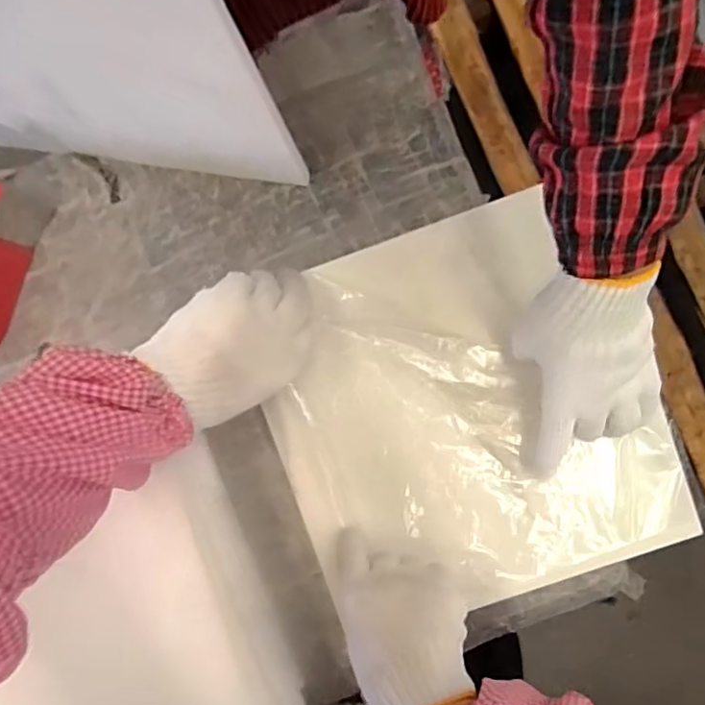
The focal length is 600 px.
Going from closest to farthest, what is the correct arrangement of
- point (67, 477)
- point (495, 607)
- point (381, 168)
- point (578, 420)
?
point (67, 477) < point (578, 420) < point (495, 607) < point (381, 168)

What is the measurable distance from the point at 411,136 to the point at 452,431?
23.8 cm

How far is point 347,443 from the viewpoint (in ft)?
1.595

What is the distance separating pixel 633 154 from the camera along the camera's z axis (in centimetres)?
28.5

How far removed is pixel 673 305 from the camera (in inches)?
38.24

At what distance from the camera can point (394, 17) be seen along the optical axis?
0.521 meters

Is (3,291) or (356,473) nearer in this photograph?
(356,473)

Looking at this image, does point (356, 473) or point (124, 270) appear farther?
point (124, 270)

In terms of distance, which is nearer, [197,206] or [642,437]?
[642,437]

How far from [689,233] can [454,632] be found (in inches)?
32.03

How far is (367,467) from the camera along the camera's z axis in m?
0.484

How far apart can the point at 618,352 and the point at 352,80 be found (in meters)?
0.310

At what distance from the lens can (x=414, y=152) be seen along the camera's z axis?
19.99 inches

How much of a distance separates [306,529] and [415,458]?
10.7 cm

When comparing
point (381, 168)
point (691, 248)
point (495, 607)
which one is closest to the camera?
point (495, 607)

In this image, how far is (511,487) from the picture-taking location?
1.504 ft

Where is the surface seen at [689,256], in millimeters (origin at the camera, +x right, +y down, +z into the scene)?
(550, -155, 938)

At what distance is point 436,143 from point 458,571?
1.138 ft

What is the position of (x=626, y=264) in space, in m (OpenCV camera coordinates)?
(0.155, -0.049, 0.329)

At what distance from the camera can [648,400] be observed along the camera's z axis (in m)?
0.400

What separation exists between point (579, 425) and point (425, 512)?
14.5 centimetres

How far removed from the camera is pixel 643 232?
31.5 cm

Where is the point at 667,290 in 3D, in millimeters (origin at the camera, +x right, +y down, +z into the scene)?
(535, -105, 973)
